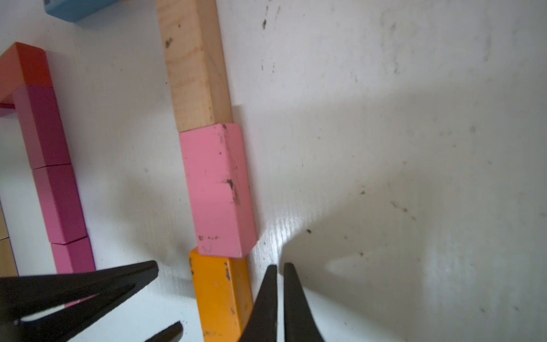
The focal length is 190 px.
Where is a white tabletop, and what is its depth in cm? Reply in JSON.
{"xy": [384, 118], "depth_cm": 7.7}
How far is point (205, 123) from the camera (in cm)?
8.9
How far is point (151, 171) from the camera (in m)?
0.128
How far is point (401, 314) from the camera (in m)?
0.086
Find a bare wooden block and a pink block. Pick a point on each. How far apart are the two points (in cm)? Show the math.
Bare wooden block: at (192, 65), depth ~ 8.7 cm
Pink block: at (218, 189), depth ~ 9.1 cm
Offset in the image plane ~ 5.4 cm
Depth offset = 9.1 - 8.7 = 0.4 cm
Distance = sqrt(offset in the image plane**2 + depth offset**2) = sqrt(5.4**2 + 0.4**2) = 5.4 cm
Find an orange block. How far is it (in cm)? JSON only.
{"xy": [221, 295], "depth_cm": 10.1}
